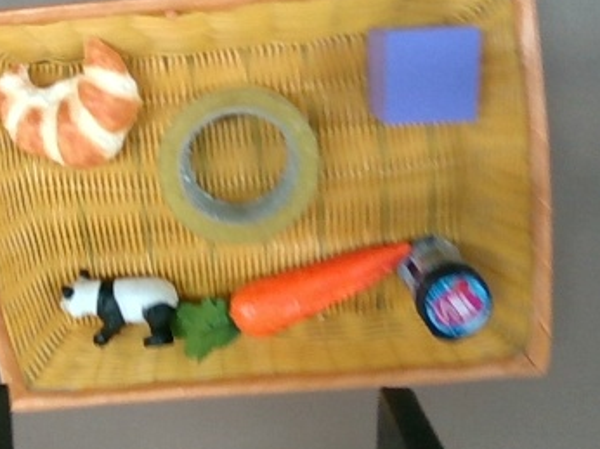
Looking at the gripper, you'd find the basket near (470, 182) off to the right in this shot.
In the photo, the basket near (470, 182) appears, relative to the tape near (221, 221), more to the right.
